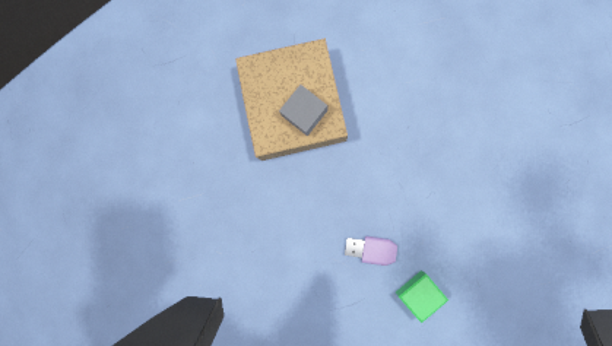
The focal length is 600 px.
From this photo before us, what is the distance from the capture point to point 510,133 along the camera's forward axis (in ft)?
1.33

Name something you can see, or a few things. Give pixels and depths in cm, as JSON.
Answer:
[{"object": "box", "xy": [276, 85], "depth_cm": 37.9}, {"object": "block", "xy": [304, 110], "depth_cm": 35.6}, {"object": "plug", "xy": [373, 250], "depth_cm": 39.8}]

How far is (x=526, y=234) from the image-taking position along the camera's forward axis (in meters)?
0.40

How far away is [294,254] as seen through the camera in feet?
1.34

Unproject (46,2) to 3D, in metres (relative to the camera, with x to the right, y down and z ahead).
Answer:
(-0.384, -0.233, 0.787)

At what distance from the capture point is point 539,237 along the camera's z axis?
0.40 m

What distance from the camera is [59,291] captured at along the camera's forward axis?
1.361 ft

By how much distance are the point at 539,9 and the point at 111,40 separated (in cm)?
32.2

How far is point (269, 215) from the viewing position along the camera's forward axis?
0.41 meters

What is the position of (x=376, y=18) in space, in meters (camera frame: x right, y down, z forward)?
(0.049, -0.111, 0.415)

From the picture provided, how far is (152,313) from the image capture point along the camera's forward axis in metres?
0.41

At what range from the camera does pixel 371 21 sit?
16.33 inches
